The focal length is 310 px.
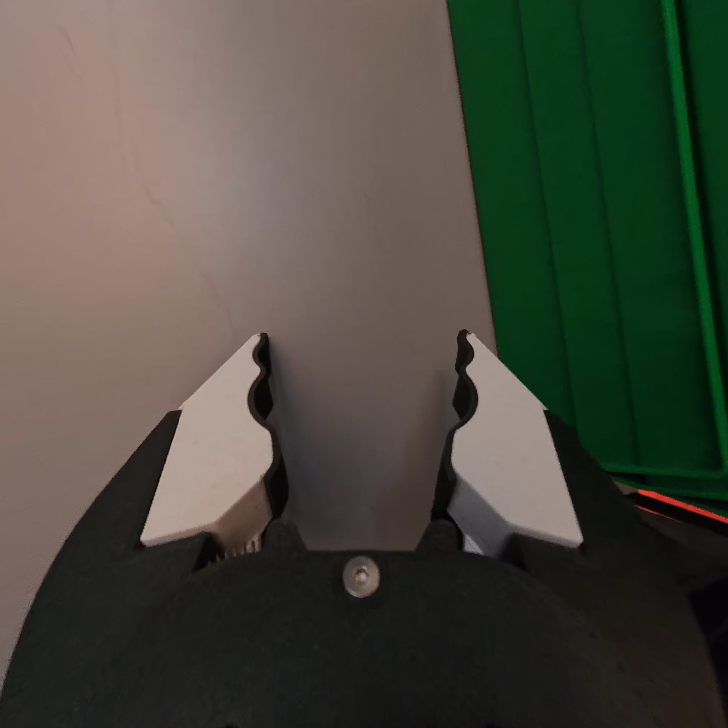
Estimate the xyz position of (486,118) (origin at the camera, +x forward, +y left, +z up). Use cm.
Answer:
(17.1, -6.8, 13.7)

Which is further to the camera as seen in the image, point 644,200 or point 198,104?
point 198,104

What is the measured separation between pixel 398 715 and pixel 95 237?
6.55 inches

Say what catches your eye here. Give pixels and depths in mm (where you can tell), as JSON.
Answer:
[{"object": "red strip", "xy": [685, 506]}, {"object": "pale table", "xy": [236, 177], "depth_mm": 139}, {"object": "green bin", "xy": [614, 220], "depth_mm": 116}]

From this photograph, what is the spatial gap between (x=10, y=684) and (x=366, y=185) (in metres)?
0.189

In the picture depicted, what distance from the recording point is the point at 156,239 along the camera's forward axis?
0.419 feet

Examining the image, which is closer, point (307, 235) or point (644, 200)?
point (644, 200)

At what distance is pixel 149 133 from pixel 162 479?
0.143 m

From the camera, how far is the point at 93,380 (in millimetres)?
119

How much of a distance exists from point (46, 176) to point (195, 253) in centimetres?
5.6

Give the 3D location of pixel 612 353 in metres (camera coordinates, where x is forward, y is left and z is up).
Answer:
(0.123, -0.100, 0.004)

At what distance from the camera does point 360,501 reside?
0.155 m

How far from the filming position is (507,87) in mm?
156

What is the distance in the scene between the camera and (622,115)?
110 millimetres

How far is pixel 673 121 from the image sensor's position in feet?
0.477

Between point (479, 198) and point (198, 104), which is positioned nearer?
point (198, 104)

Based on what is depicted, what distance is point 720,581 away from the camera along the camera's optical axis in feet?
0.443

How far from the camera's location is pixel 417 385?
0.552ft
